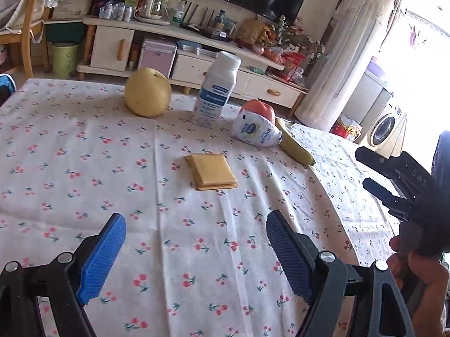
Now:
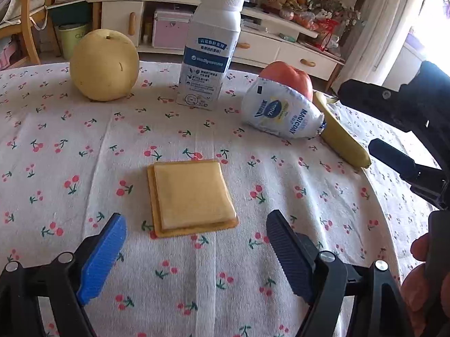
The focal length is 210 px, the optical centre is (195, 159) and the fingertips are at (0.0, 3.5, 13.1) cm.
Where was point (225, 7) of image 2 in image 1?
[229, 68]
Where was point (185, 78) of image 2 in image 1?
[200, 108]
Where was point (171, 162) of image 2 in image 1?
[199, 154]
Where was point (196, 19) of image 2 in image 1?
[212, 72]
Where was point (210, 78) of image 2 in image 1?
[215, 109]
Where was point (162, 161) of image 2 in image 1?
[194, 153]
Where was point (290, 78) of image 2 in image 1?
[262, 110]
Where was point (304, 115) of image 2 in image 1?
[269, 132]
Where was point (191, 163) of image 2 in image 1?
[209, 155]
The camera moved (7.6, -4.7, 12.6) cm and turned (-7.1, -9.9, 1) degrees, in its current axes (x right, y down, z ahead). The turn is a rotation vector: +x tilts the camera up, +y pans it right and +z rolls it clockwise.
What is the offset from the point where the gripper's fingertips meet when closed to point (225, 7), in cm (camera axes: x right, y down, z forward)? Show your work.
Match in image 1: (229, 68)
Lens distortion: large, but it mostly cancels out here
Corrected for the turn = (229, 68) rotated by (7.1, 9.9, -1) degrees = (269, 29)
Disparity in x = 269 - 225 = 44 px
Pixels from centre = 269 - 195 = 74 px
Depth = (focal length × move right - pixels from centre × move ahead) / disparity = (210 × 7.6 - 74 × 12.6) / 44 = (1596 - 932.4) / 44 = 663.6 / 44 = 15.1 cm
Right of the camera ≈ 2.7 cm
Down from the camera ≈ -13.7 cm
From the fingertips = (right, down, depth) - fingertips = (2.7, -13.7, 15.1) - (0.0, 3.5, 13.1) = (2.7, -17.2, 2.0) cm
Would the fingertips close on that exact spot? no
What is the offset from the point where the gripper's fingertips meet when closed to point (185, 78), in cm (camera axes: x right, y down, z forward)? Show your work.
Match in image 1: (200, 108)
Lens distortion: small
Corrected for the turn = (200, 108) rotated by (7.1, 9.9, -1) degrees = (237, 78)
Disparity in x = 237 - 185 = 52 px
Pixels from centre = 237 - 195 = 42 px
Depth = (focal length × move right - pixels from centre × move ahead) / disparity = (210 × 7.6 - 42 × 12.6) / 52 = (1596 - 529.2) / 52 = 1066.8 / 52 = 20.5 cm
Right of the camera ≈ -1.1 cm
Down from the camera ≈ -8.3 cm
From the fingertips = (right, down, depth) - fingertips = (-1.1, -8.3, 20.5) - (0.0, 3.5, 13.1) = (-1.1, -11.8, 7.4) cm
Would the fingertips close on that exact spot? no
